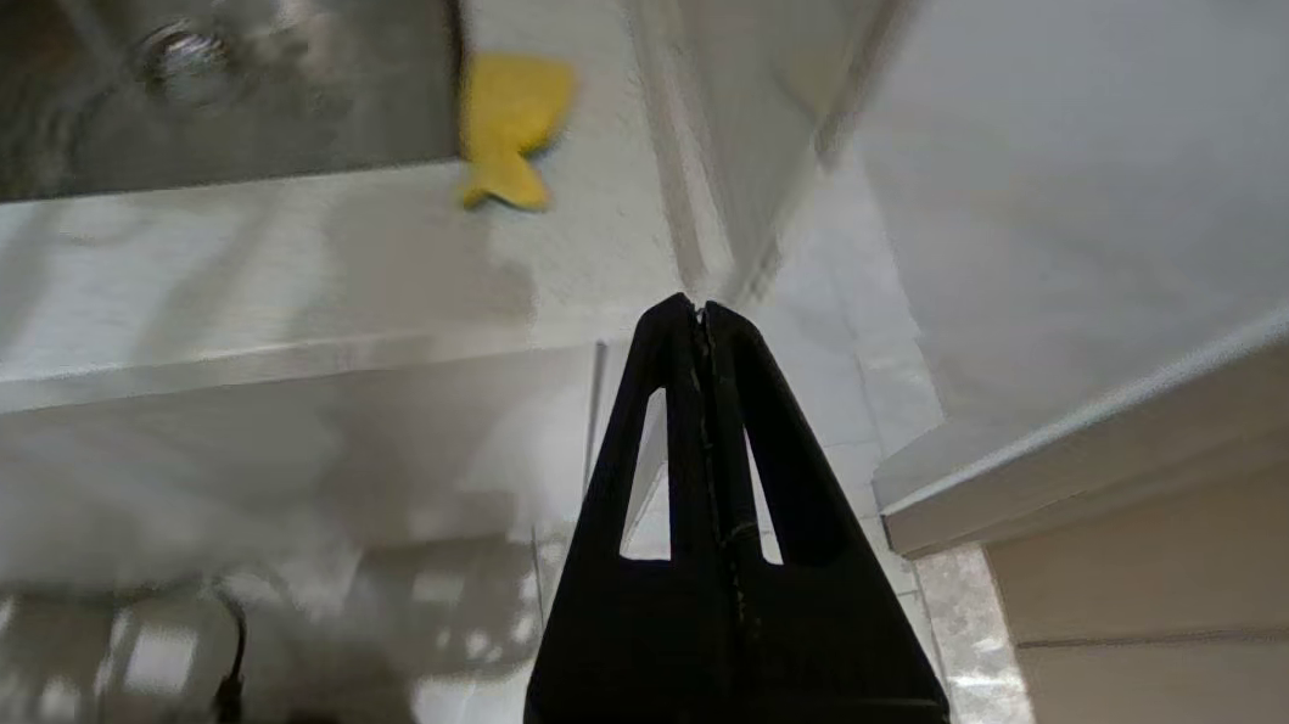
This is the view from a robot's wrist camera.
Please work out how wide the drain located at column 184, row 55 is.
85 mm
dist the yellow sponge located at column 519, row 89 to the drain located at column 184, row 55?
444 mm
